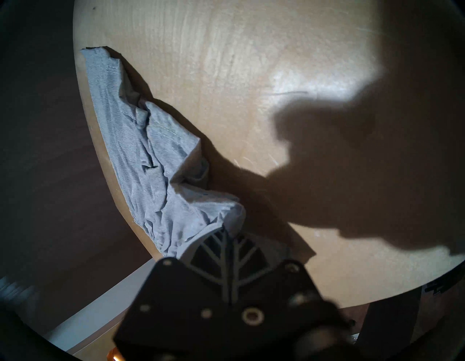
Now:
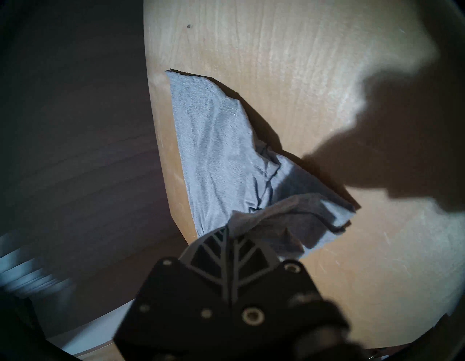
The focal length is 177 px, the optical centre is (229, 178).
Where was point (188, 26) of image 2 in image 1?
[94, 8]
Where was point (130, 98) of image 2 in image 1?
[71, 88]
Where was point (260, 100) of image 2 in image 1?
[133, 56]
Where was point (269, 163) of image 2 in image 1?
[138, 110]
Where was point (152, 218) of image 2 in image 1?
[105, 216]
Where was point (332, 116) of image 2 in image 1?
[172, 52]
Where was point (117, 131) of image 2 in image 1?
[58, 123]
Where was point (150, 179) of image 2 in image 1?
[97, 174]
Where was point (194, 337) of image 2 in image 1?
on the gripper
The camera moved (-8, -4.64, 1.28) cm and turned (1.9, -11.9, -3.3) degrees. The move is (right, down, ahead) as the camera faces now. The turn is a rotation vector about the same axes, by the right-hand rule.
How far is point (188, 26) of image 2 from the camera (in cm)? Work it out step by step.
Match in image 1: (94, 8)
Lens distortion: too large to triangulate
Depth by eye ≈ 18.6 cm
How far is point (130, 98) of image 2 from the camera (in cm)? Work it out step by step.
Match in image 1: (71, 88)
Lens distortion: too large to triangulate
Depth by eye ≈ 85.1 cm
